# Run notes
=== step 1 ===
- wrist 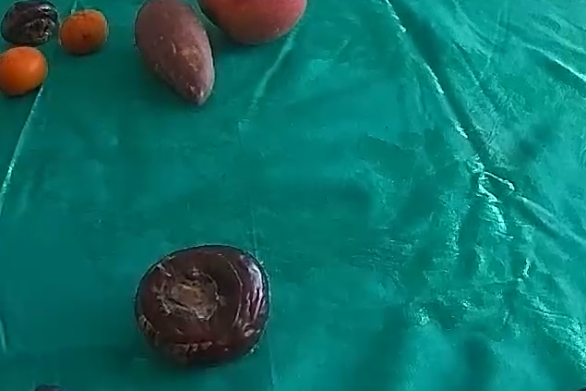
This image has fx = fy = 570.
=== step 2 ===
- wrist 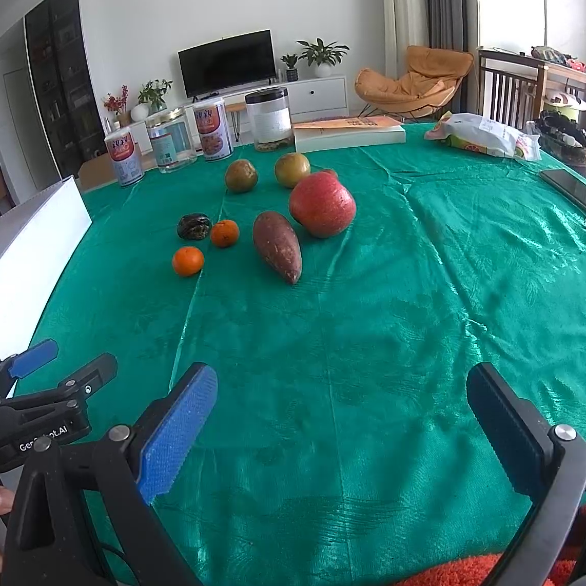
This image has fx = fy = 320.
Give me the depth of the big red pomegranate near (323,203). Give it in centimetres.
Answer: Close to 29.4 cm.
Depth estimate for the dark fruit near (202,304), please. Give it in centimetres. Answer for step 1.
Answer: Somewhere near 18.2 cm.
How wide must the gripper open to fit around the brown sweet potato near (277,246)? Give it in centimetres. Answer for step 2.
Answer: Maybe 3.8 cm.
